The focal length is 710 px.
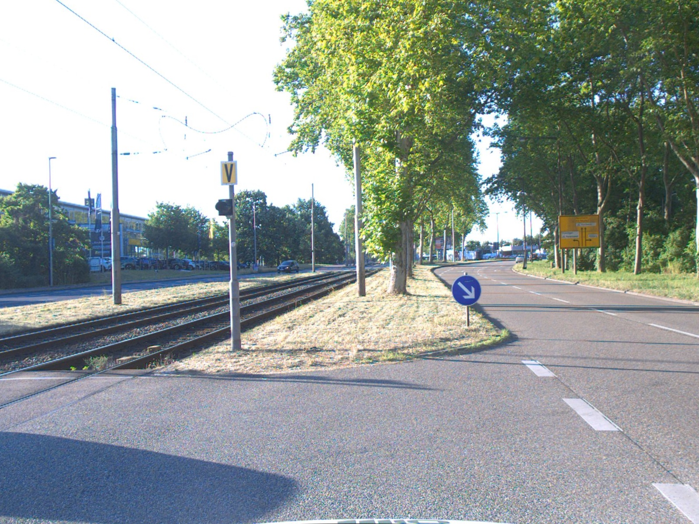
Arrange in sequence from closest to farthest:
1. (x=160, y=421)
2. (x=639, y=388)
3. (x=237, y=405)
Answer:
(x=160, y=421)
(x=237, y=405)
(x=639, y=388)

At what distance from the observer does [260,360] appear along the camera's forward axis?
1064 cm

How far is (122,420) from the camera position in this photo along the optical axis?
6968 mm

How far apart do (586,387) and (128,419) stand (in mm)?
5161

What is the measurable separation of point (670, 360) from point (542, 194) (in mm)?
71061

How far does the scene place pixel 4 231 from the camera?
57.0 metres

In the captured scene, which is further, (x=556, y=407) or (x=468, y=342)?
(x=468, y=342)

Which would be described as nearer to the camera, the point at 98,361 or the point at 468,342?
the point at 98,361

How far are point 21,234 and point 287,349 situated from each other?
5317 centimetres

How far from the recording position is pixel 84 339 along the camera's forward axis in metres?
16.8

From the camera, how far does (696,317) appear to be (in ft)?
59.0

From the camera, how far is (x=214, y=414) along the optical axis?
719 cm

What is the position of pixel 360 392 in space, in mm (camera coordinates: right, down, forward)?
(126, 1431, 8108)

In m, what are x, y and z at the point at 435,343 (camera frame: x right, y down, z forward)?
(1.47, 1.33, 12.00)

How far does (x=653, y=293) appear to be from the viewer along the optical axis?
1103 inches

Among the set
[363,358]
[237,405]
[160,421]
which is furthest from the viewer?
[363,358]

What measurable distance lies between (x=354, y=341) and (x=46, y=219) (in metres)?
54.1

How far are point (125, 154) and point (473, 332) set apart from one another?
1880cm

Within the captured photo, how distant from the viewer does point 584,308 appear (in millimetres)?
21960

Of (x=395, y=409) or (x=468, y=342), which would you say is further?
(x=468, y=342)

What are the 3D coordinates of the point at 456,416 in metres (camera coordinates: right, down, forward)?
(1.05, 1.44, 6.90)

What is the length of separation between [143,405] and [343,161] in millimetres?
39385

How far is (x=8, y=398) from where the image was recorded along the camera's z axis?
846 centimetres
